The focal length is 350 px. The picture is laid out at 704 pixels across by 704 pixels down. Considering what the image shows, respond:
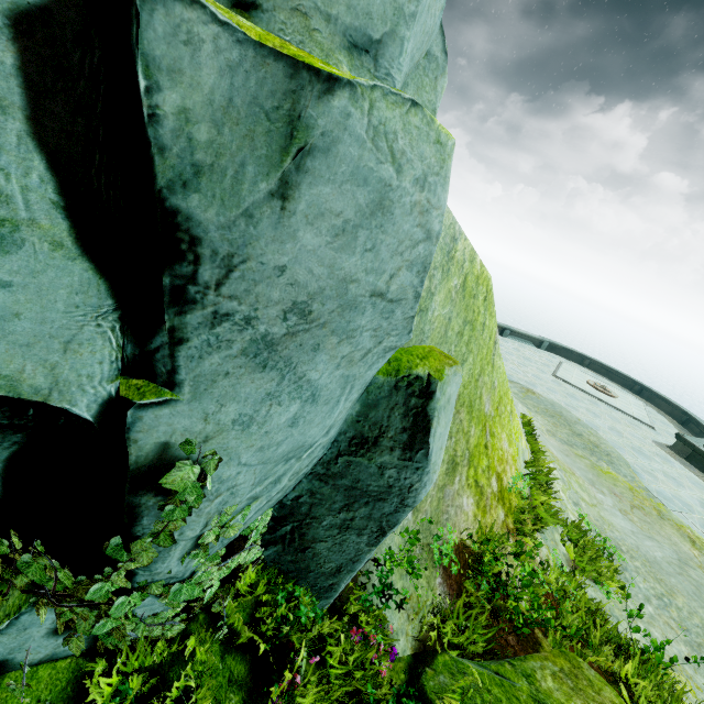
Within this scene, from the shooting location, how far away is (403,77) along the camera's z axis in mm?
2846

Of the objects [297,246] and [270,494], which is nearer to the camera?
[297,246]

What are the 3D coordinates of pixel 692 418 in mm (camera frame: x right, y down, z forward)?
(21369, 4177, 22094)

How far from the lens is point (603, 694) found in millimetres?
3666

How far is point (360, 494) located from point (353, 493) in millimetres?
64

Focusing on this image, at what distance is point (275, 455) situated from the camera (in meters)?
2.62

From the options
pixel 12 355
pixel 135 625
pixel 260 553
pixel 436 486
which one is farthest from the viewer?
pixel 436 486

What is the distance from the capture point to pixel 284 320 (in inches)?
81.2

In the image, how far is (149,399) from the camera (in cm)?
191

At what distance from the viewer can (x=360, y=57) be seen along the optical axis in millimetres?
2248

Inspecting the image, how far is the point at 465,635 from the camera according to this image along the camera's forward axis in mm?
4035

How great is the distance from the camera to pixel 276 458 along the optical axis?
2652mm

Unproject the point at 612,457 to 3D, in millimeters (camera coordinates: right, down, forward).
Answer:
(9400, 3796, 12719)

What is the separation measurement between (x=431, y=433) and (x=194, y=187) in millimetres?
2580

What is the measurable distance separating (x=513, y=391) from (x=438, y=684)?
1387 centimetres

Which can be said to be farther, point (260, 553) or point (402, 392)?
point (260, 553)

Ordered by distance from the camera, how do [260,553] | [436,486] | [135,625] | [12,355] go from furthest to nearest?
[436,486] > [260,553] > [135,625] > [12,355]

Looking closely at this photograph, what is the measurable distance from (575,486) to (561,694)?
6.81 metres

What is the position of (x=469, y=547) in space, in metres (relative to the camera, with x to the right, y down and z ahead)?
(1.62, 2.71, 4.88)

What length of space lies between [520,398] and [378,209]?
1521 cm

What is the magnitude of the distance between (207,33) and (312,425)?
2285 mm

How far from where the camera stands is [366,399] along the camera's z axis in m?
3.13

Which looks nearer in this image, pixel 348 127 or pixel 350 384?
pixel 348 127
